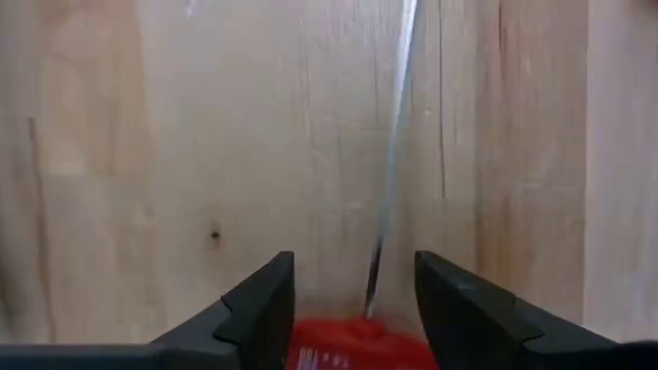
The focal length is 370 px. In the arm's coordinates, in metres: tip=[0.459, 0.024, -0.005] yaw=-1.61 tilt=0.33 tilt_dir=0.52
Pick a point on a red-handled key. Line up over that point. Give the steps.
Red-handled key: pixel (357, 355)
Spot straight below the gripper: (360, 269)
Offset right in the picture ~ -0.001 m
Offset up in the picture ~ -0.023 m
Picture right, in the arm's axes = (cos(yaw), sin(yaw)) = (cos(-1.61), sin(-1.61)) = (-0.039, -0.999)
Picture up, in the arm's axes = (-sin(yaw), cos(yaw)) = (0.999, -0.039)
Move = offset right * picture right + offset up * picture up = -0.001 * (-0.039, -0.999) + (-0.023) * (0.999, -0.039) = (-0.023, 0.002) m
New position = tip + move = (0.459, 0.024) + (-0.023, 0.002) = (0.436, 0.026) m
Distance to move = sqrt((-0.023)**2 + 0.002**2) = 0.023 m
Lined up already (within 0.02 m)? 0.023 >= 0.02, so no
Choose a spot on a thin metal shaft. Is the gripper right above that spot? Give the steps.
Thin metal shaft: pixel (392, 169)
Spot straight below the gripper: (360, 269)
Offset right in the picture ~ 0.009 m
Offset up in the picture ~ 0.030 m
Picture right, in the arm's axes = (cos(yaw), sin(yaw)) = (cos(-1.61), sin(-1.61)) = (-0.039, -0.999)
Picture up, in the arm's axes = (-sin(yaw), cos(yaw)) = (0.999, -0.039)
Move = offset right * picture right + offset up * picture up = 0.009 * (-0.039, -0.999) + 0.030 * (0.999, -0.039) = (0.030, -0.010) m
New position = tip + move = (0.459, 0.024) + (0.030, -0.010) = (0.489, 0.014) m
Distance to move = sqrt(0.030**2 + (-0.010)**2) = 0.032 m
Lined up (within 0.02 m)? 0.032 >= 0.02, so no
